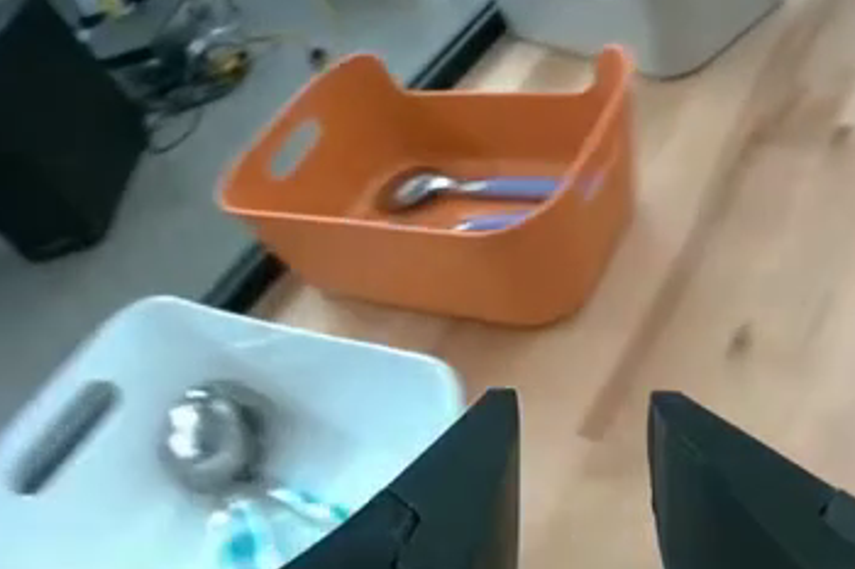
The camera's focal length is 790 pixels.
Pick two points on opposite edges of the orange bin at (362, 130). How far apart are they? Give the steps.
Real span ≈ 21.5 cm
Edge pixels: (223, 185), (631, 185)
Span in the image = 631 - 223 = 408 px
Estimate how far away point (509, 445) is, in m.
0.086
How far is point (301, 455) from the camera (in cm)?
36.7
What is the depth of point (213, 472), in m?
0.358
